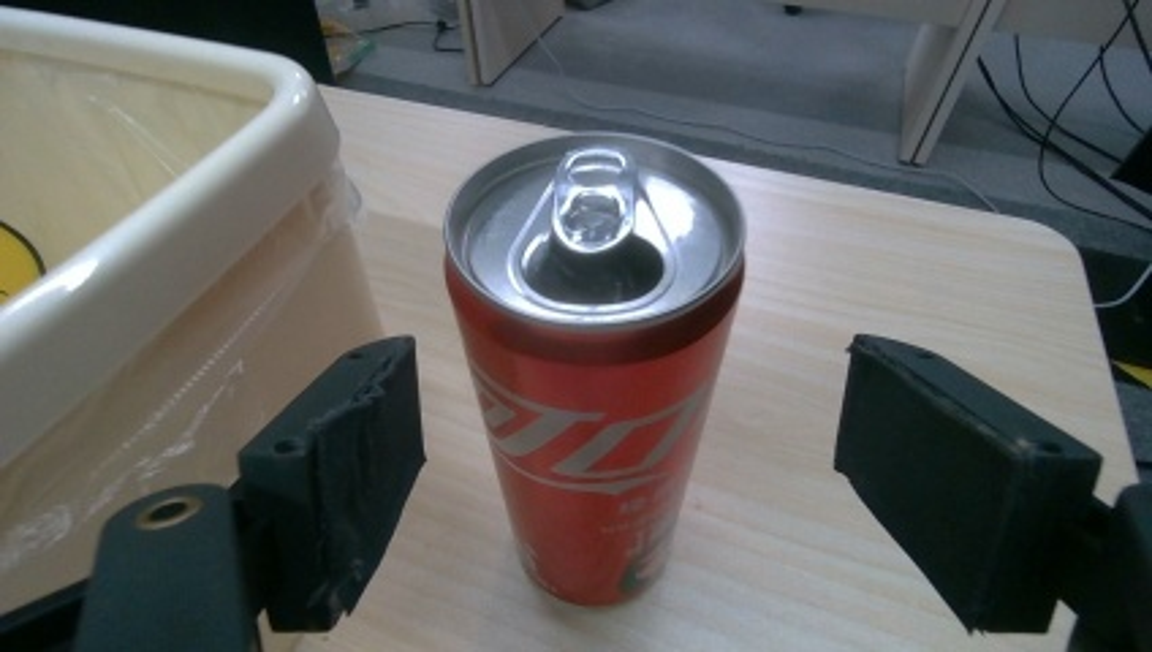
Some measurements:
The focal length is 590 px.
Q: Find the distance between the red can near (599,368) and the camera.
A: 3.9 inches
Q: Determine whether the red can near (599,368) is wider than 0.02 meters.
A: yes
